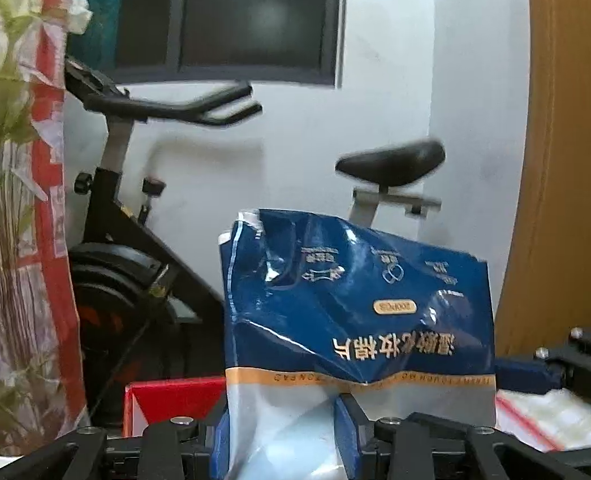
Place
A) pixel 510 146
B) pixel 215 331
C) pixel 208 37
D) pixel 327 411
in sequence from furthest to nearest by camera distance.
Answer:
1. pixel 208 37
2. pixel 215 331
3. pixel 510 146
4. pixel 327 411

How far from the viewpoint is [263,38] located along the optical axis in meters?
1.25

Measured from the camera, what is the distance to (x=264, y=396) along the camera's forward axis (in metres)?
0.13

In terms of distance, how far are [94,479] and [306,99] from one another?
1190mm

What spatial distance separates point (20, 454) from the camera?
0.57 meters

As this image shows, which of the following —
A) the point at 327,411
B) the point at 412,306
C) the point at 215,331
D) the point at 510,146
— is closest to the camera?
the point at 327,411

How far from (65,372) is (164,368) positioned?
0.27 metres

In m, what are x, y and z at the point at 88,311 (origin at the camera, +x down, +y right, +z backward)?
(0.161, -0.505, -0.934)

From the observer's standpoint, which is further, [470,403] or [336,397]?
[470,403]

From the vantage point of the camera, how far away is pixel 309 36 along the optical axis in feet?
4.11

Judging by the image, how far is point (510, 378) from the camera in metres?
0.18

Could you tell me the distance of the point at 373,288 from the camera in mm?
167

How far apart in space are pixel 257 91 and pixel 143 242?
53.7 cm

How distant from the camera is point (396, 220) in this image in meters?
1.24

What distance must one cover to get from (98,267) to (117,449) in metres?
0.93

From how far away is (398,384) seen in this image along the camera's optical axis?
15.9 cm

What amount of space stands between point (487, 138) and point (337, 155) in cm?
44.7

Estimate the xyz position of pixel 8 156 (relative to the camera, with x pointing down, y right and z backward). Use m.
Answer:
(-0.160, -0.478, -0.584)

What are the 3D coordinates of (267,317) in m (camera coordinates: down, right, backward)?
(0.026, -0.010, -0.143)

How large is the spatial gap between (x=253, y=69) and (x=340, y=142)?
1.207ft

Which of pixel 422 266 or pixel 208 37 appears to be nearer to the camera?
pixel 422 266

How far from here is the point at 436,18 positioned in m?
1.10

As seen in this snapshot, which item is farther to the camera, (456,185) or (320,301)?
(456,185)
